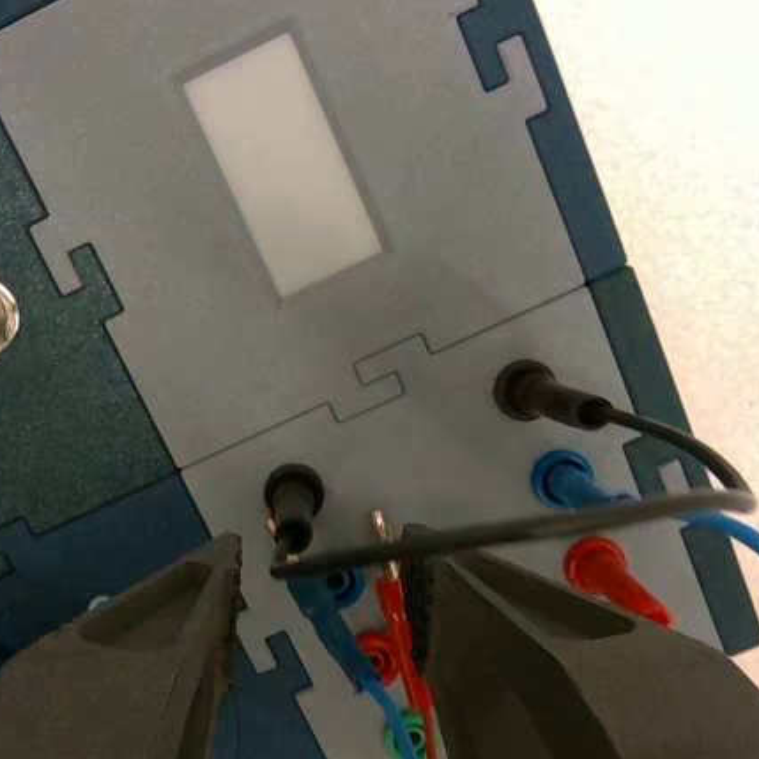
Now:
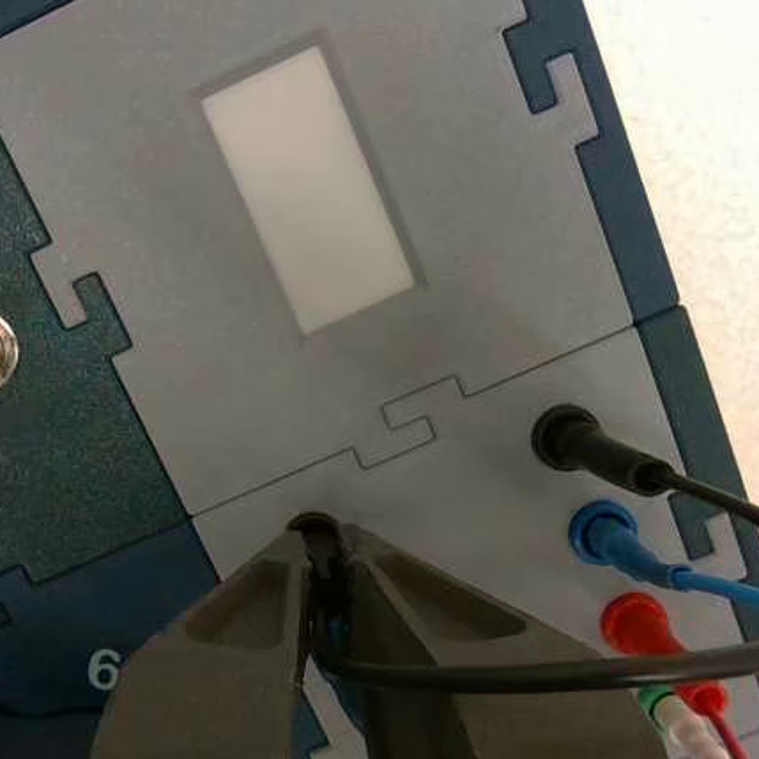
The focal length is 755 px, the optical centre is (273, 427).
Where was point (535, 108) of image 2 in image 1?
[487, 86]
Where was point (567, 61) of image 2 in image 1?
[516, 42]
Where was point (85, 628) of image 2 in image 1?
[83, 576]
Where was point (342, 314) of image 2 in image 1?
[316, 278]
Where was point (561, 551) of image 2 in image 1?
[524, 497]
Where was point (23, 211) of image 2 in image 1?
[23, 187]
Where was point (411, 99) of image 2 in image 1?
[374, 80]
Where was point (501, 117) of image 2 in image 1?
[456, 95]
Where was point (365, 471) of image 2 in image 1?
[340, 425]
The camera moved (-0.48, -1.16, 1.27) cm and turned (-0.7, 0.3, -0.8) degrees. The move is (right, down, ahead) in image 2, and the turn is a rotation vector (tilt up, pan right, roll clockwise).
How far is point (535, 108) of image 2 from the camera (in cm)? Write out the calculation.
Same point in image 1: (487, 86)
Lens distortion: small
Corrected for the turn = (487, 86) rotated by (0.7, -0.3, 0.8) degrees = (489, 78)
Shift in x = 489 - 535 = -46 px
Pixels from centre = 489 - 273 = 216 px
Depth = (focal length * move right - pixels from centre * move ahead) / shift = (755 * (-0.48) - 216 * 1.27) / (-46) = (-362.4 - 274.32) / (-46) = -636.72 / (-46) = 13.8 cm
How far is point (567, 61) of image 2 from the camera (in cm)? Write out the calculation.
Same point in image 1: (516, 42)
Lens distortion: small
Corrected for the turn = (516, 42) rotated by (0.7, -0.3, 0.8) degrees = (519, 34)
Shift in x = 519 - 567 = -48 px
Pixels from centre = 519 - 273 = 246 px
Depth = (focal length * move right - pixels from centre * move ahead) / shift = (755 * (-0.48) - 246 * 1.27) / (-48) = (-362.4 - 312.42) / (-48) = -674.82 / (-48) = 14.1 cm
